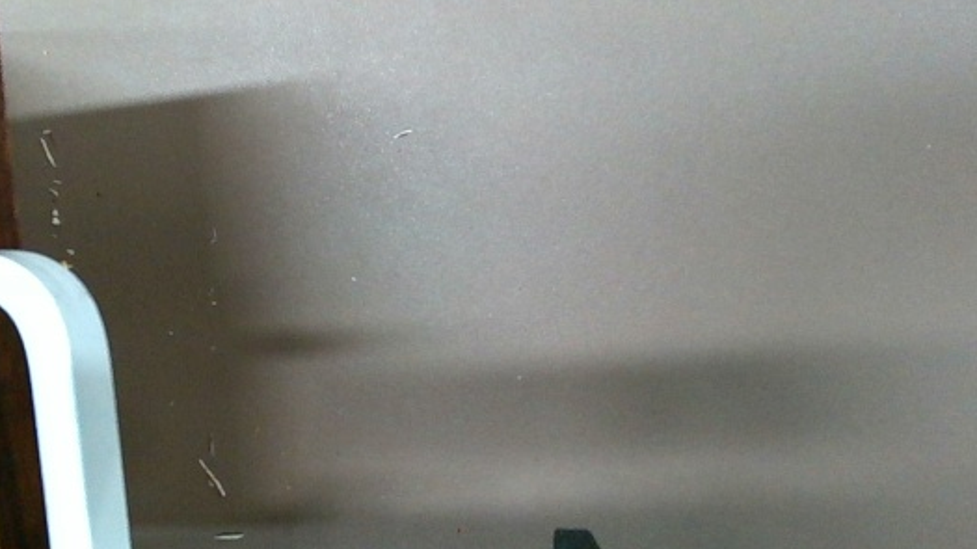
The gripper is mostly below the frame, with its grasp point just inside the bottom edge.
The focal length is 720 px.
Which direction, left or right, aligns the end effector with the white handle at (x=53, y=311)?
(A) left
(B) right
A
